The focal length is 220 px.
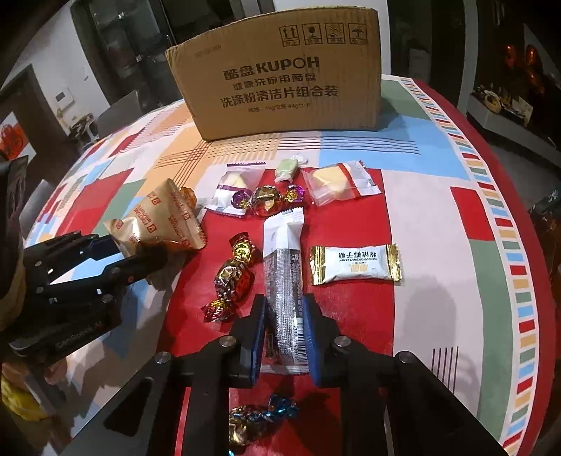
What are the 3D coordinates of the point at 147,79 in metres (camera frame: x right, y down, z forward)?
(-1.084, -1.289, 1.087)

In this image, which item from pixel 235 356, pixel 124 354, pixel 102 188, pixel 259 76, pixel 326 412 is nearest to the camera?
pixel 235 356

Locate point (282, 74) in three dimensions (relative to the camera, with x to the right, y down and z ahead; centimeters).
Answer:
(-0.1, -17.2, 17.5)

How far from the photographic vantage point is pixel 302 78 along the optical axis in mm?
176

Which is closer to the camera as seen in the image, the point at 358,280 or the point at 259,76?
the point at 358,280

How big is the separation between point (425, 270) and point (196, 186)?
0.745 ft

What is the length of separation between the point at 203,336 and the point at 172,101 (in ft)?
6.118

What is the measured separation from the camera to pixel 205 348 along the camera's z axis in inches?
2.74

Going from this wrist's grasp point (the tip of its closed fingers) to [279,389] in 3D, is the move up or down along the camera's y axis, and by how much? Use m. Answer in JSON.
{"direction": "down", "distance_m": 0.048}

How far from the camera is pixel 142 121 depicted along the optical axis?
1.670 feet

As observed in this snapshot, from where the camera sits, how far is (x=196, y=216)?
0.625 ft

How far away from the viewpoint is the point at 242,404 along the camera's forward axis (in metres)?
0.101

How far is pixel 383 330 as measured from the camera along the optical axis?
110 mm

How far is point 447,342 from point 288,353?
100 millimetres

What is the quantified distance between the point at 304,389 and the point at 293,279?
6.6 centimetres

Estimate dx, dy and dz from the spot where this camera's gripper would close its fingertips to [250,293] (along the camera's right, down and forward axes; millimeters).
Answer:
(-23, -2, 10)

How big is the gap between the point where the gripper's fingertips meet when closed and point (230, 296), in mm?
34

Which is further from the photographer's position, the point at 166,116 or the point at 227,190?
the point at 166,116

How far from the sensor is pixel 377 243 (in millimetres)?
142

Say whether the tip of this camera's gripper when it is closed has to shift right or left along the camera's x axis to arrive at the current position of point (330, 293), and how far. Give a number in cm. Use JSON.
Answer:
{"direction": "right", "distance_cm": 2.8}

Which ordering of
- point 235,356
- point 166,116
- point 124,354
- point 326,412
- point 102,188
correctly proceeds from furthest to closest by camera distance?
point 166,116, point 102,188, point 124,354, point 326,412, point 235,356

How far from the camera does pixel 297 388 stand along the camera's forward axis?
102mm

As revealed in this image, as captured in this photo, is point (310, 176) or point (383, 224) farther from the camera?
point (310, 176)

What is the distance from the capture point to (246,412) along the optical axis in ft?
0.296

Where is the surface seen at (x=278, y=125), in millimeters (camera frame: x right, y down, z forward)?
(-6, -139, 234)

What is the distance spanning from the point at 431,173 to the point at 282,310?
18.7cm

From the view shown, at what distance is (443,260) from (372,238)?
5.7cm
